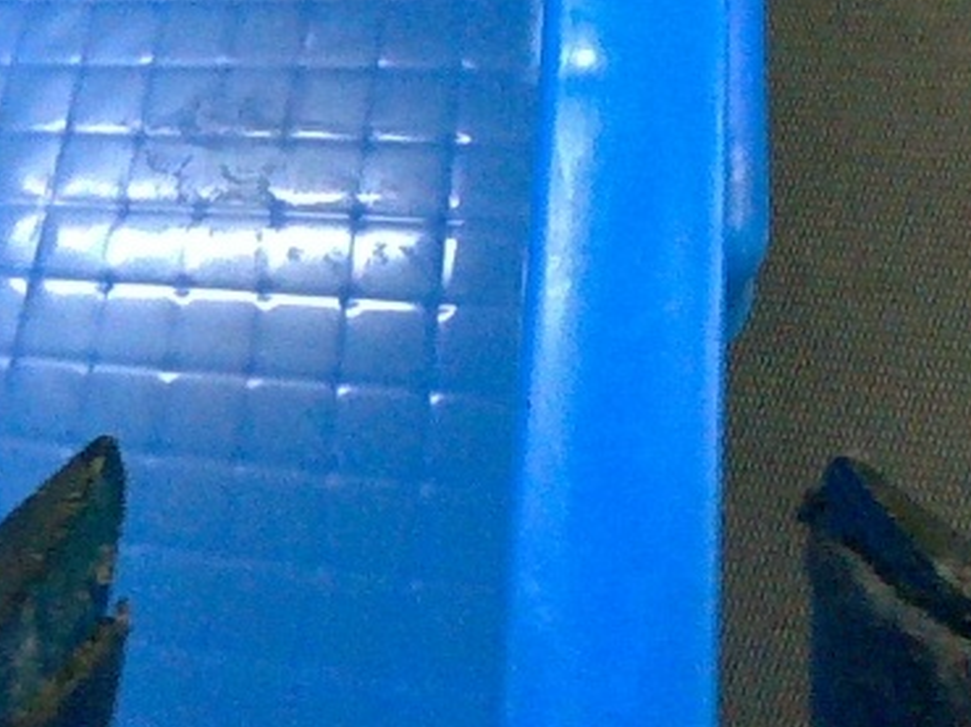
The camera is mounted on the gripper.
1. What's the horizontal offset of the small blue bin from the tool tip in this view (cm)? A rough figure will do.
left by 3
2. Teleop check — nudging the hand 10 centimetres forward, would it still be short of the small blue bin?
yep
